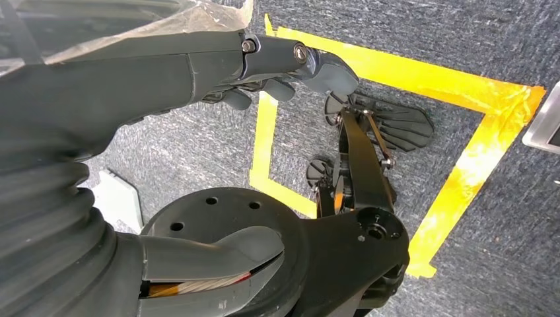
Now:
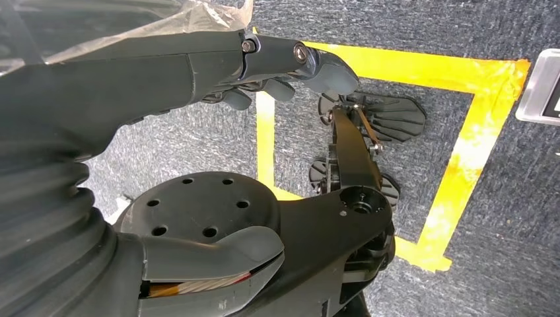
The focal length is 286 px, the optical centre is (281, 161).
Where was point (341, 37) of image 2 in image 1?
[357, 38]
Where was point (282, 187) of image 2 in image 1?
[276, 180]
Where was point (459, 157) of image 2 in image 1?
[459, 173]
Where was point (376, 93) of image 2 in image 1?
[386, 100]
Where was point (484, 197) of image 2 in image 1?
[478, 214]
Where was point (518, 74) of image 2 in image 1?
[531, 100]
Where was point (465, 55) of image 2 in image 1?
[482, 74]
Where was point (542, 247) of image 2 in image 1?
[525, 266]
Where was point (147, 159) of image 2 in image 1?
[136, 135]
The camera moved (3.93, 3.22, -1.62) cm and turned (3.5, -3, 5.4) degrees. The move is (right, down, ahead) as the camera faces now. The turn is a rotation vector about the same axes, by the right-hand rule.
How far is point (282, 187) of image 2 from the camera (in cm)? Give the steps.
In image 1: (276, 180)
Lens distortion: small
Corrected for the turn = (276, 180) rotated by (-3.5, 3, -5.4) degrees = (294, 197)
Disparity in x = 294 − 282 = 12 px
Pixels from centre = 294 − 281 = 13 px
Depth = (focal length × move right − pixels from centre × move ahead) / disparity = (286 × 3.93 − 13 × (-1.62)) / 12 = (1123.98 − (-21.06)) / 12 = 1145.04 / 12 = 95.4 cm
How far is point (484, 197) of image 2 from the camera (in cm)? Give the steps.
In image 1: (478, 214)
Lens distortion: small
Corrected for the turn = (478, 214) rotated by (-3.5, 3, -5.4) degrees = (509, 214)
Disparity in x = 509 − 484 = 25 px
Pixels from centre = 509 − 281 = 228 px
Depth = (focal length × move right − pixels from centre × move ahead) / disparity = (286 × 3.93 − 228 × (-1.62)) / 25 = (1123.98 − (-369.36)) / 25 = 1493.34 / 25 = 59.7 cm
